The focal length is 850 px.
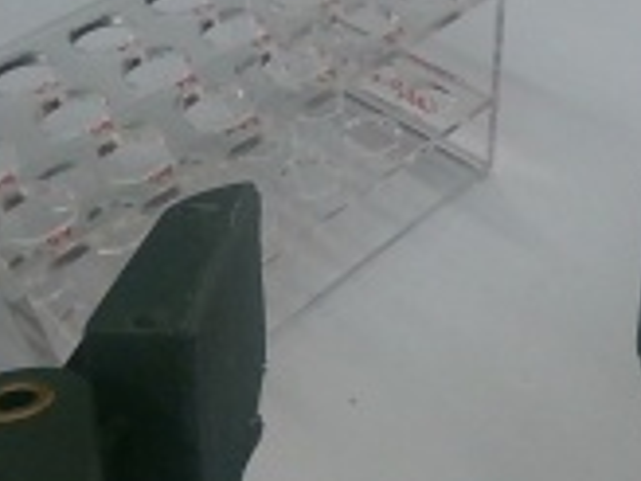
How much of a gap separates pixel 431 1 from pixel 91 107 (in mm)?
92

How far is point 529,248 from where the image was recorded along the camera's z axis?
9.97 inches

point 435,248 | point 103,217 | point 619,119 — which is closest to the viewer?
point 103,217

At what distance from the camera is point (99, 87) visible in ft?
0.70

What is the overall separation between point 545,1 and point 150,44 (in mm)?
192

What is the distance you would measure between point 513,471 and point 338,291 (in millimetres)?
74

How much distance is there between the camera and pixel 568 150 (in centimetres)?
28.2

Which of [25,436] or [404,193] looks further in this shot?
[404,193]

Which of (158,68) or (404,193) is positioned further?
(404,193)

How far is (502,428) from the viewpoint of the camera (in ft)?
0.69

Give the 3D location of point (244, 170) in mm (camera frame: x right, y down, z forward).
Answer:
(-17, -16, 197)

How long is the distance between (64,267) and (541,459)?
0.12 metres

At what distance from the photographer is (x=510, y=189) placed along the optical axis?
272 mm

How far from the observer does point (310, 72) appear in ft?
0.69

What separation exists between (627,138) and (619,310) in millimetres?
77

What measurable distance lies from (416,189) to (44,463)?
0.709 ft

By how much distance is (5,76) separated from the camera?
0.22m

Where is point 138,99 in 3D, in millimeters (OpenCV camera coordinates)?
(-43, -34, 209)

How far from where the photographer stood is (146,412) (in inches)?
3.06

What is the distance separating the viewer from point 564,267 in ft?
0.81

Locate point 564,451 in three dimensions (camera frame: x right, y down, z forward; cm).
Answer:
(6.1, 5.2, 20.5)

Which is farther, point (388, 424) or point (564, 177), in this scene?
point (564, 177)

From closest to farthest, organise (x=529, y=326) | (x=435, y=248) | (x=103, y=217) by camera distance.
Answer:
(x=103, y=217), (x=529, y=326), (x=435, y=248)
